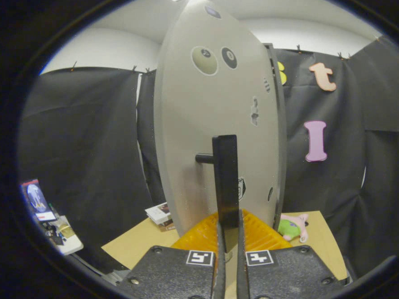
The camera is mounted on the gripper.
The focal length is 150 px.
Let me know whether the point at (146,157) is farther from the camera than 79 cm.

Yes.

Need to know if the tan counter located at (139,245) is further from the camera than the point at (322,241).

Yes.

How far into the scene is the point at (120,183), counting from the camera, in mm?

1104 mm.

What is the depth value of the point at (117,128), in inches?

44.6 in.

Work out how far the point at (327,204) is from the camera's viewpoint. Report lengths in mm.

742 mm.

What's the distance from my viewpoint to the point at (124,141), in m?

1.170 m.

